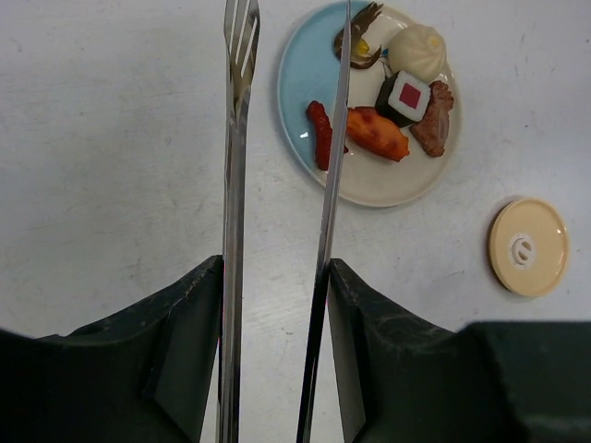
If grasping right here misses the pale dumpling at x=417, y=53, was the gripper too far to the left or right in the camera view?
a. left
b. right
a
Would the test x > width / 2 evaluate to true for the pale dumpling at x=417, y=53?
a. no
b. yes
b
